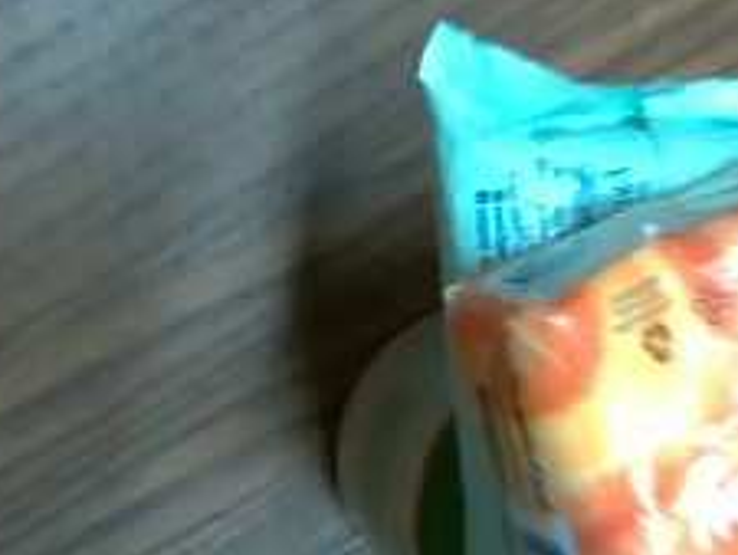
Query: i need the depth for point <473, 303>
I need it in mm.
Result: 127
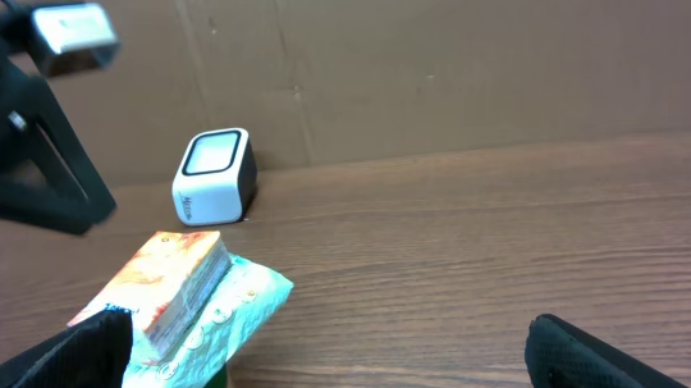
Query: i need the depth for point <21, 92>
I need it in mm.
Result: 192
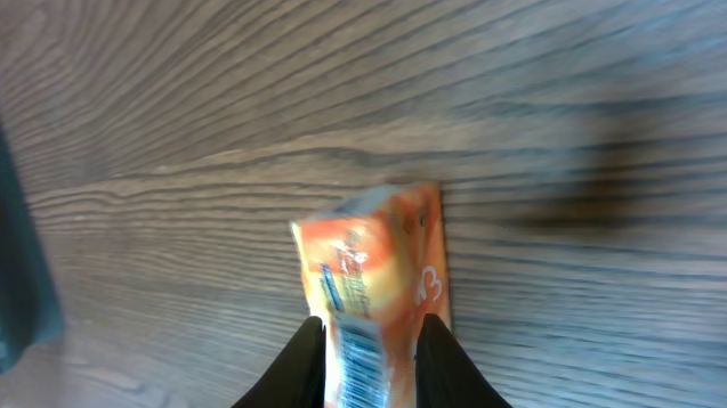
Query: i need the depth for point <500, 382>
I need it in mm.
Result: 132
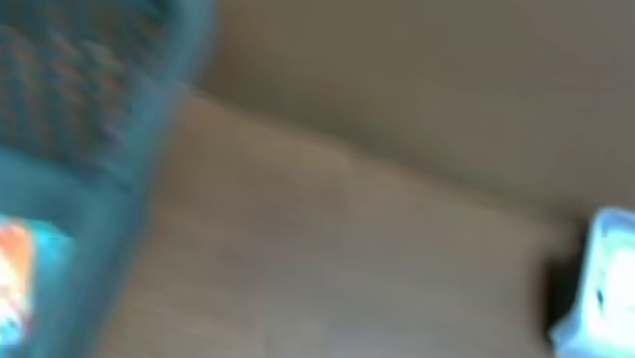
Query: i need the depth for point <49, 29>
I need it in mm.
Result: 375
